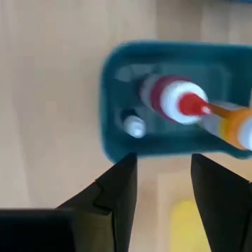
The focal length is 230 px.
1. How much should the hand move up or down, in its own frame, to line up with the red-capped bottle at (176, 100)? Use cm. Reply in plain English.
Jog 2 cm up.
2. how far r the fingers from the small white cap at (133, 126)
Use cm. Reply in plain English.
About 10 cm straight-line.
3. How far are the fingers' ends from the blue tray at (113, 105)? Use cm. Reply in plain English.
That's about 14 cm.
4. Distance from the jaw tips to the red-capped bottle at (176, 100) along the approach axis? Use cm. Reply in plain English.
The red-capped bottle at (176, 100): 5 cm.
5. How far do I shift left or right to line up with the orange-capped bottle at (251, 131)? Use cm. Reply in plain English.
7 cm to the right.
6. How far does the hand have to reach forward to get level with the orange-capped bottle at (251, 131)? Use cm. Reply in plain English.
Around 6 cm forward.
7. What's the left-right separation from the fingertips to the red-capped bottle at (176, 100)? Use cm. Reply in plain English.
That's 1 cm to the right.
